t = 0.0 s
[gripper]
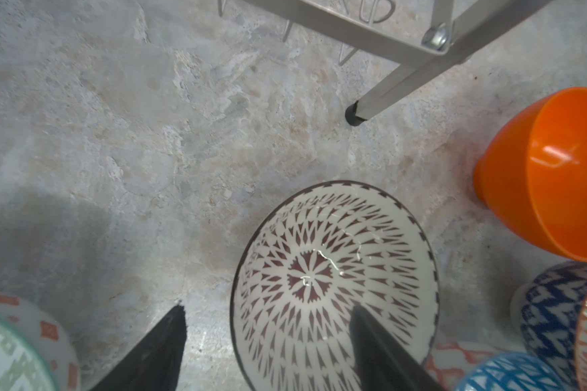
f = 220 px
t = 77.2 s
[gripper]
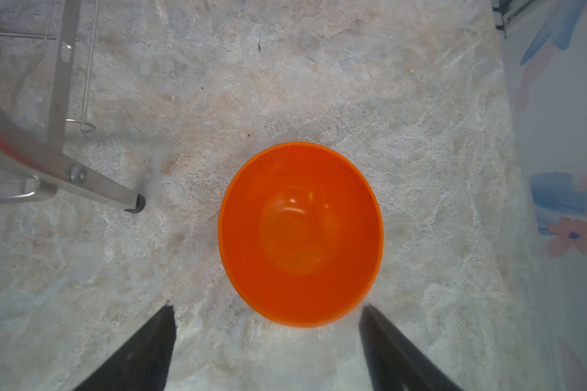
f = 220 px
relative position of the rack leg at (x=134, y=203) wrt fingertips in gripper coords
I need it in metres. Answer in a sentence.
The end effector reaches the rack leg at (x=134, y=203) with its fingertips after moving 0.108 meters to the left, 0.001 meters up and 0.090 meters forward.
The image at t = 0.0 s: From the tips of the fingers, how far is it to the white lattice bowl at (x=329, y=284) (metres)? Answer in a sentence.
Distance from the claw tips to the white lattice bowl at (x=329, y=284) is estimated at 0.085 meters.
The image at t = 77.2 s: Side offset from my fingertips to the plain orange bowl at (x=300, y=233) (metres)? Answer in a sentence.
The lateral offset of the plain orange bowl at (x=300, y=233) from the gripper fingertips is 0.022 meters to the right.
